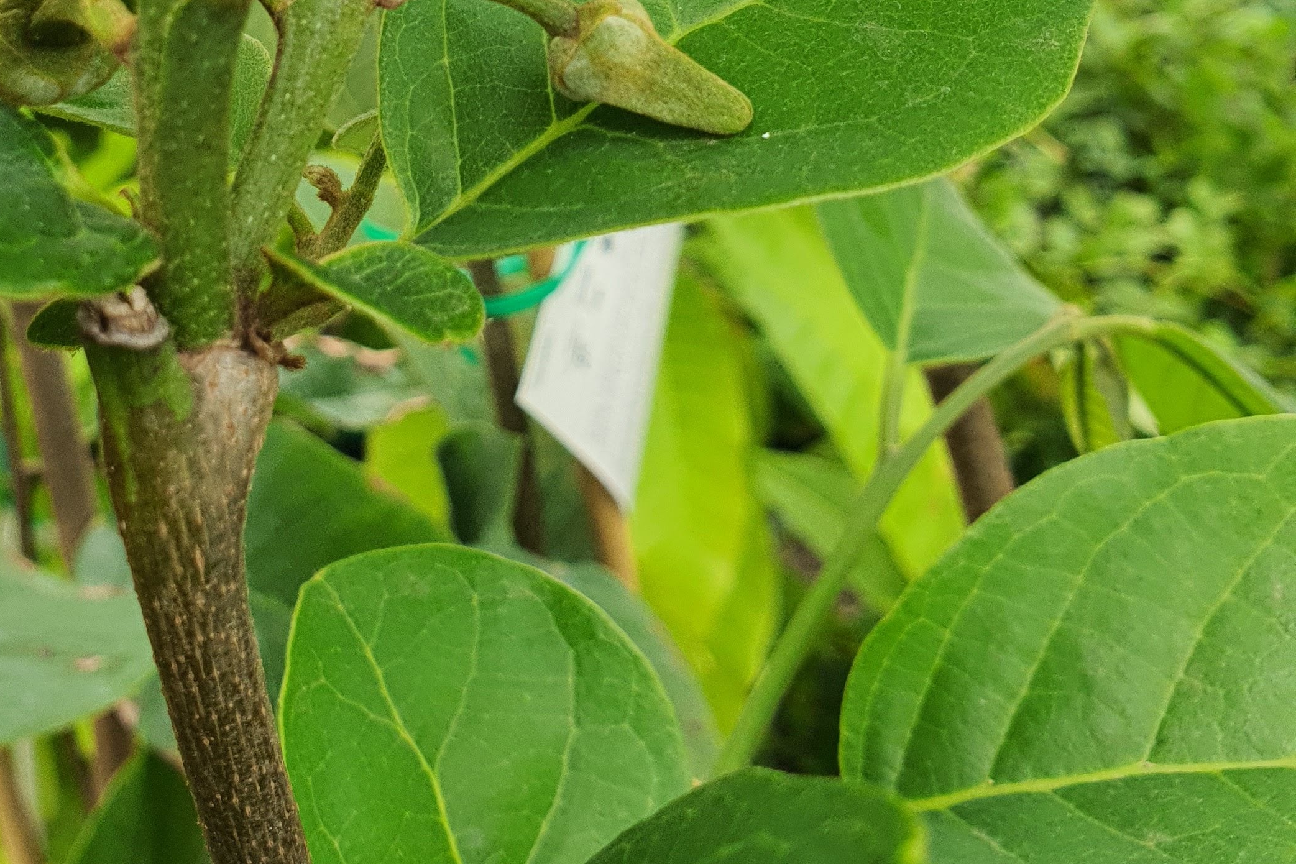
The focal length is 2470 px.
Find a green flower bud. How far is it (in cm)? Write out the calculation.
Position in the image: (643, 73)
Opposite edges: (555, 35), (748, 122)
Apparent size = √((748 - 555)² + (122 - 35)²) = 212 px
True size ≈ 2.0 cm
Distance from the camera = focal length · true size / apparent size = 2470 · 2.0 / 212 = 23.3 cm
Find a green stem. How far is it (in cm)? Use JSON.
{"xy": [322, 27], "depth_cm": 20.8}
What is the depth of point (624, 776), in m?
0.30
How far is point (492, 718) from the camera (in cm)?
30.1
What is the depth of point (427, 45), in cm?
24.3
